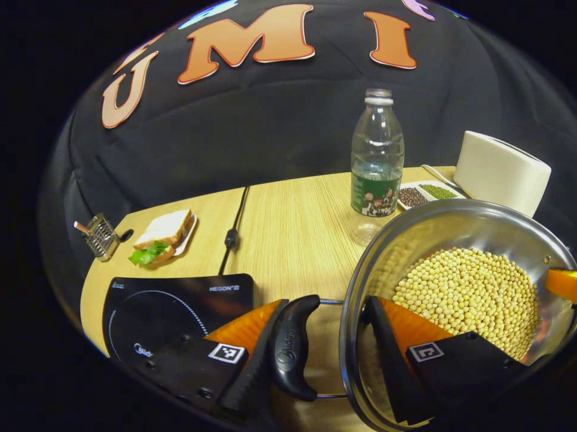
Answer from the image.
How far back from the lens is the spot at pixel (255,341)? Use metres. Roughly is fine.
About 0.08 metres from the camera.

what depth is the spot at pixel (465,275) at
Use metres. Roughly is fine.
The spot at pixel (465,275) sits about 0.13 metres away.

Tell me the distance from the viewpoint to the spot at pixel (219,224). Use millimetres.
The camera is 340 millimetres from the spot at pixel (219,224).

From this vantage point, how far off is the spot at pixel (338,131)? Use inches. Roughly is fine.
Roughly 16 inches.

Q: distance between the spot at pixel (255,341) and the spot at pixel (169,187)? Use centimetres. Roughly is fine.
I'd say 59 centimetres.

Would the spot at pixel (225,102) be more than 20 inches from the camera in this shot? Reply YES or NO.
NO

